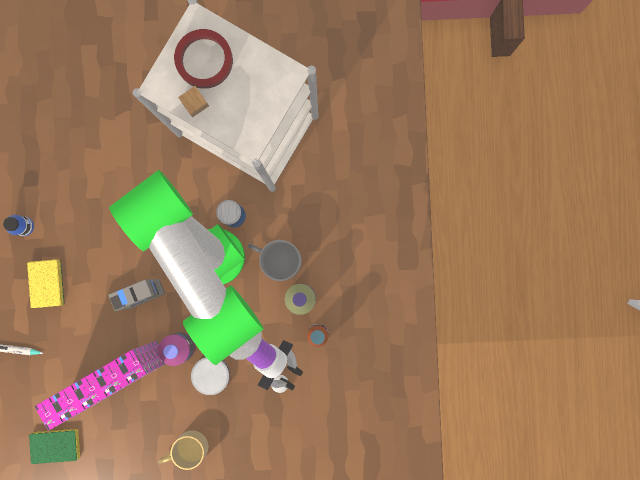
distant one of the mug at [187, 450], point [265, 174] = mug at [187, 450]
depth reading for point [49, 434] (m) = 2.23
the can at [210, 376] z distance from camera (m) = 2.23
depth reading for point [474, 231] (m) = 2.99
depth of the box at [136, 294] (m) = 2.09
